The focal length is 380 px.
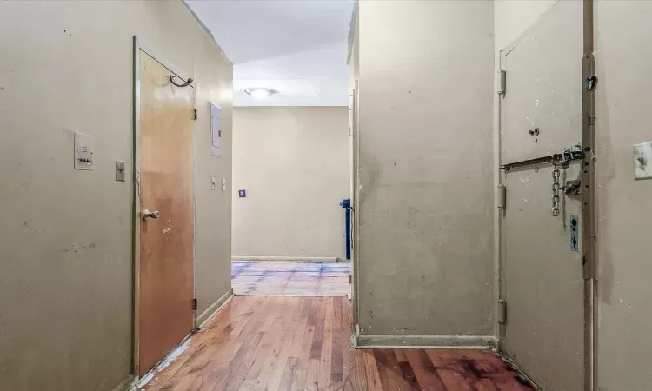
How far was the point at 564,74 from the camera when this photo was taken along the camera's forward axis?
5.42ft

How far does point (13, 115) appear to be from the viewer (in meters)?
1.28

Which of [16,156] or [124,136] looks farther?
[124,136]

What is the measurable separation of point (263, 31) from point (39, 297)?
2564 millimetres

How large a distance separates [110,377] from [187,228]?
108 centimetres

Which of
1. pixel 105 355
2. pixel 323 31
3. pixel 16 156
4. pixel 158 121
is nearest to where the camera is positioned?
pixel 16 156

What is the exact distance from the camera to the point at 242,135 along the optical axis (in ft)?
19.7

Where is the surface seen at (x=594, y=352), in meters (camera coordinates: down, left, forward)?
(0.61, -1.05, 1.49)

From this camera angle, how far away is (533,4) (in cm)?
195

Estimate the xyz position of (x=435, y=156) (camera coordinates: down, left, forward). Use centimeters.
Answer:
(-25, -70, 246)

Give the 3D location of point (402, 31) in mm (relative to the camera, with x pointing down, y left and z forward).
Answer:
(-1057, -491, 2459)

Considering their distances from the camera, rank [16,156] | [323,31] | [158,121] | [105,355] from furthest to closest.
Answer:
[323,31] → [158,121] → [105,355] → [16,156]

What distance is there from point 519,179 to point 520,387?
108 cm

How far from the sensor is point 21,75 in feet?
4.30

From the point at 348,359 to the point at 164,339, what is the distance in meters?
1.13

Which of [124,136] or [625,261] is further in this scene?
[124,136]

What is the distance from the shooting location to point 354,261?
277 centimetres

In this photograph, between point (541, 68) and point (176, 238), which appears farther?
point (176, 238)

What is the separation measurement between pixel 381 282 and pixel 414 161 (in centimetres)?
81

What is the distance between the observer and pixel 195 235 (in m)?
2.83

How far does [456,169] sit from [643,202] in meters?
1.23

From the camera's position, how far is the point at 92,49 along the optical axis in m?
1.69

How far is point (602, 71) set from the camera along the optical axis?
4.71 feet
